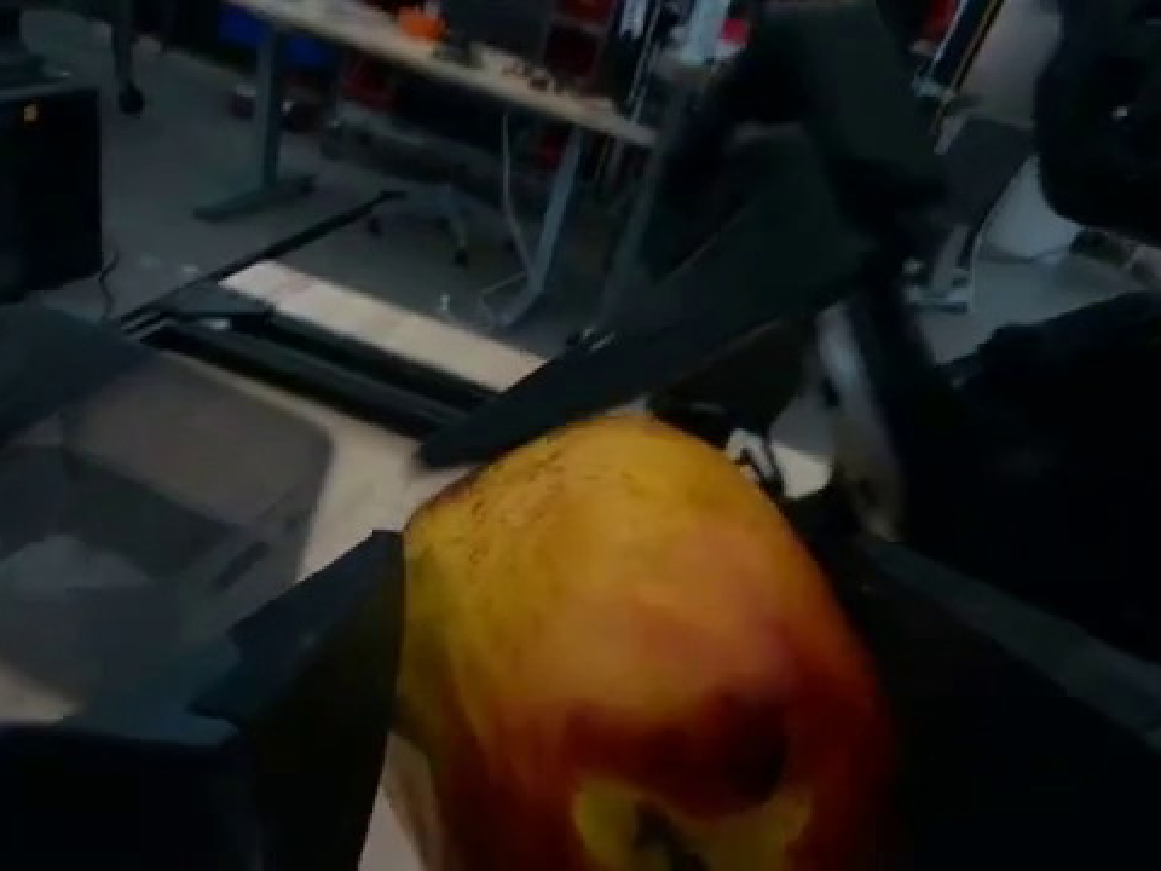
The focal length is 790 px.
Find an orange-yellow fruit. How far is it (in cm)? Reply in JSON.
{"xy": [644, 714], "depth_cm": 8.0}
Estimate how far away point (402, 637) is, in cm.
10.0
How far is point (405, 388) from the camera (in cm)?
54.6
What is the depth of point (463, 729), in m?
0.09
